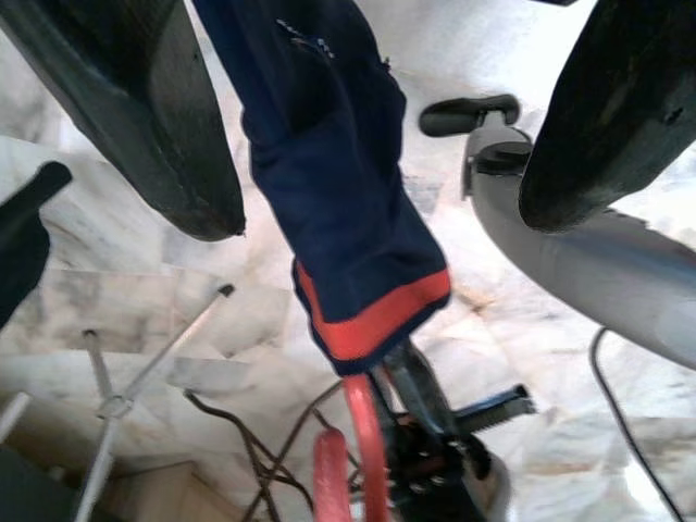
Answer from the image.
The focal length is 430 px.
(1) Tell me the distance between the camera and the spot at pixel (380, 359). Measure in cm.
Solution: about 18.7 centimetres
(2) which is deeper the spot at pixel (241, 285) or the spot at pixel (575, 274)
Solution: the spot at pixel (241, 285)
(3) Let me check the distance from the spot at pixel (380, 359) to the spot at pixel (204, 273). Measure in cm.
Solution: about 90.8 centimetres
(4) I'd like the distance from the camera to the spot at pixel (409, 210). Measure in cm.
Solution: about 20.5 centimetres
